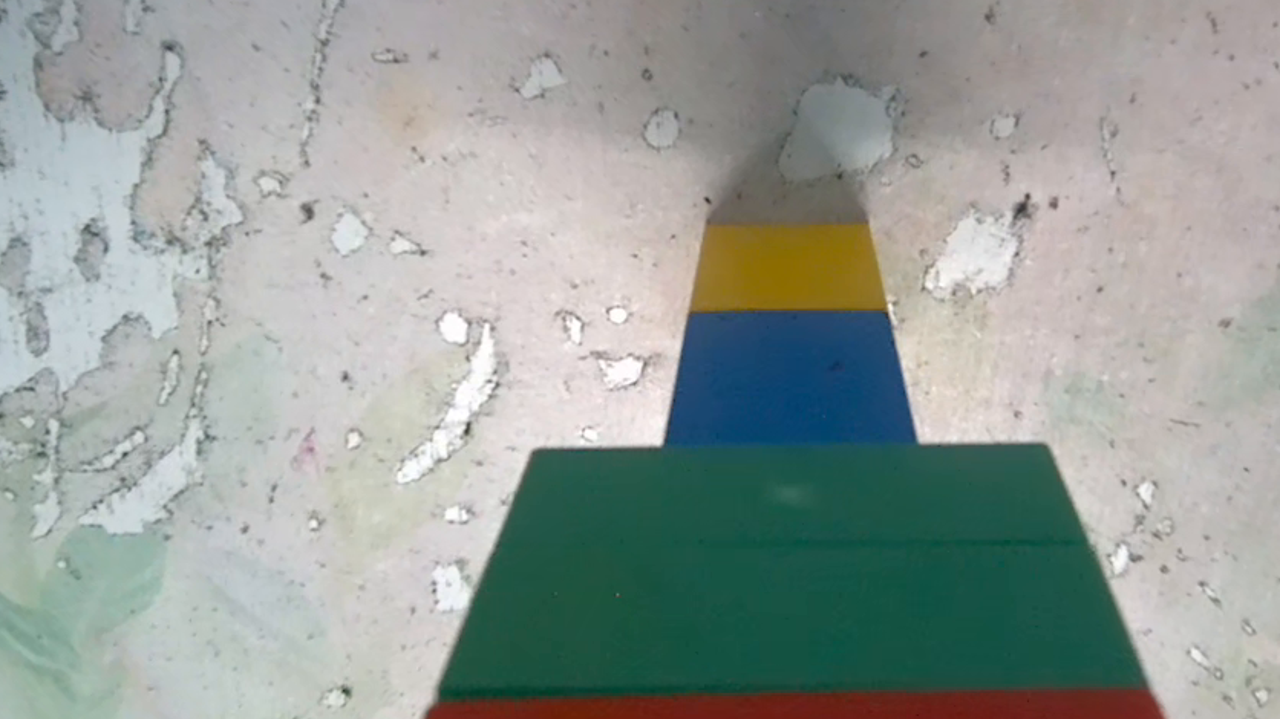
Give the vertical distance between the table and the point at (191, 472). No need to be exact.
It's 0 millimeters up.

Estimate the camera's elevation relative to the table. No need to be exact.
The camera is at 181 millimeters.

